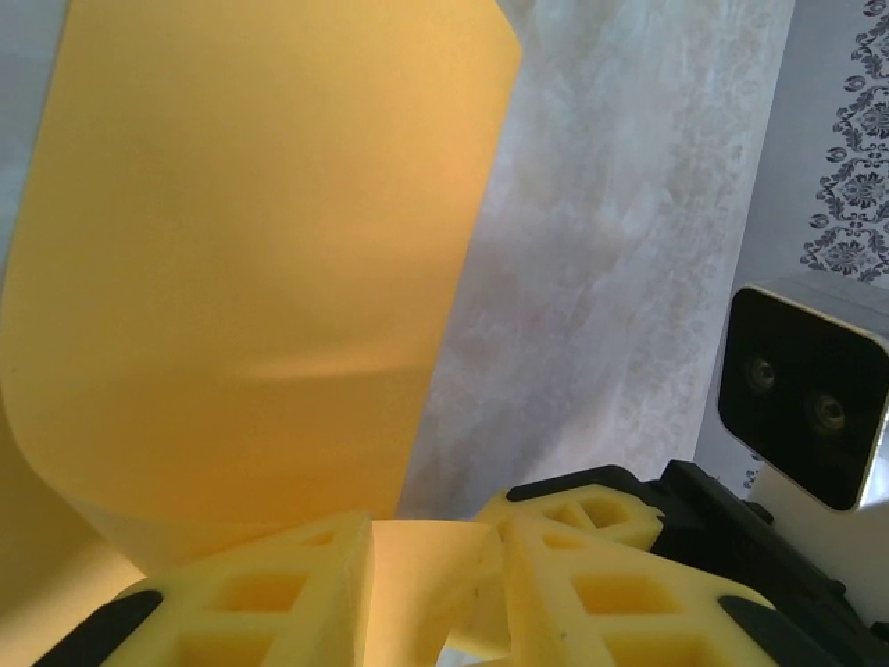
**How far in front of the tool tip does the sheet at (278, 278) sit along the gripper's axis, ignoring sideways offset?**
0.030 m.

**For the sheet at (278, 278), what's the left/right correction for the gripper?**
0.031 m to the left, approximately.

**According to the camera on the gripper, do we move up or down to point at the sheet at (278, 278)?**
Nudge it up.

